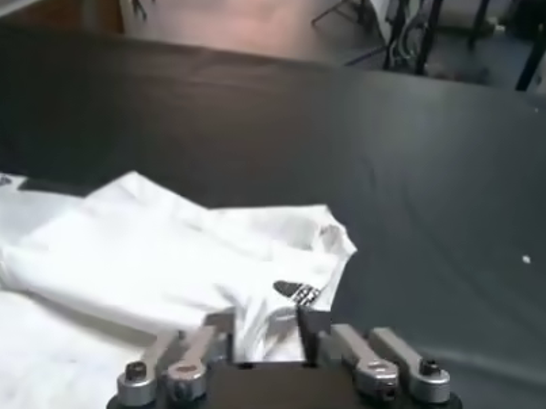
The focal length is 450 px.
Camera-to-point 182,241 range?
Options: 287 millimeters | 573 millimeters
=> 287 millimeters
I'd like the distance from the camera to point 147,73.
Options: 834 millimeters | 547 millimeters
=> 547 millimeters
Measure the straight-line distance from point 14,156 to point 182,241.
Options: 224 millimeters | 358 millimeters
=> 224 millimeters
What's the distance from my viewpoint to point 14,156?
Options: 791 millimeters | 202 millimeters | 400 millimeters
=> 400 millimeters
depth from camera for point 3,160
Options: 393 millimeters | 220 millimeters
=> 393 millimeters
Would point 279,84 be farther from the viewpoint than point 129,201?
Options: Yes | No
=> Yes
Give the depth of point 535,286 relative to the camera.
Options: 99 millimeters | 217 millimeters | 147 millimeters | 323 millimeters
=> 323 millimeters
